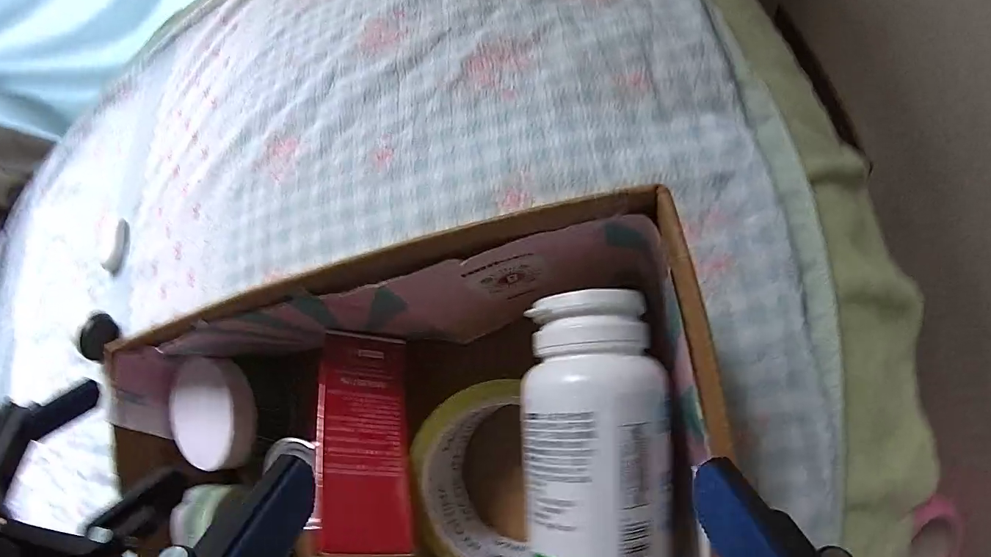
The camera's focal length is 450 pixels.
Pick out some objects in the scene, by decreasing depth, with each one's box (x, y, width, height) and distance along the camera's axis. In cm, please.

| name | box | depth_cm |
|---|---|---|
| small white object | [170, 357, 87, 114] | 21.7 |
| red box | [316, 332, 99, 223] | 17.6 |

